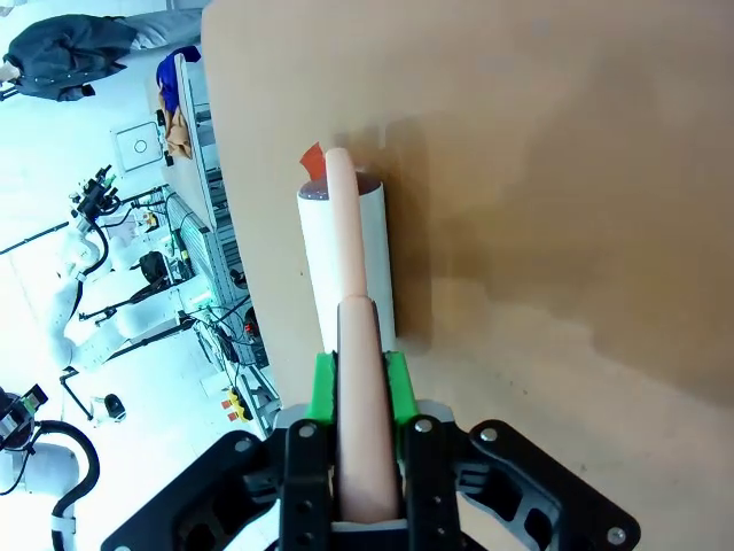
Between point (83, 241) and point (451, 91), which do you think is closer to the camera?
point (451, 91)

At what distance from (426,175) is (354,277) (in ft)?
0.182

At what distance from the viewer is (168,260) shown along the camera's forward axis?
6.883ft

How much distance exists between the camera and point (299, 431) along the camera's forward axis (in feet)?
0.373

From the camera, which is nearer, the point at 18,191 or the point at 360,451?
the point at 360,451

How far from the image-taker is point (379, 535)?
0.259ft

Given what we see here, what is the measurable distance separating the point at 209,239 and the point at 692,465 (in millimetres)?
1464

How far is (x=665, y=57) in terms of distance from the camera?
0.078 meters

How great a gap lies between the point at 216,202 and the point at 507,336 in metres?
1.329

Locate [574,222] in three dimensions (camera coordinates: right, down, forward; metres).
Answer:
(0.068, -0.020, 0.125)

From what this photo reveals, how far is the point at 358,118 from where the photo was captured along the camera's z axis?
21.0 cm

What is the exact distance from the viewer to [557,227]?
0.132 m

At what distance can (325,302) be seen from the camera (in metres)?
0.214

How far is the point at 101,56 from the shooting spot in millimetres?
1671

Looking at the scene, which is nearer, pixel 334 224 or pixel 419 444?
pixel 419 444

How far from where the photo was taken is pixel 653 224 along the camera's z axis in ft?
0.329

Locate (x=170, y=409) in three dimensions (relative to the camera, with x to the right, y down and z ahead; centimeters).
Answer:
(-141.1, 90.5, 266.6)

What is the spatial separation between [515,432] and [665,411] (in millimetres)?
62

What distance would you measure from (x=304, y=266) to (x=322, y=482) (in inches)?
10.29

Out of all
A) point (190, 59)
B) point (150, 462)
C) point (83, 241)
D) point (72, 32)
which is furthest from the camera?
point (150, 462)

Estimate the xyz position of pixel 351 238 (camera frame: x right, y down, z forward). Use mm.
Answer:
(-7, -19, 173)

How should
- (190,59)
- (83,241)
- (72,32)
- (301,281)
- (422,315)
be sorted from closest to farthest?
(422,315), (301,281), (190,59), (83,241), (72,32)

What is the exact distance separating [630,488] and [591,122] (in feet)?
0.456
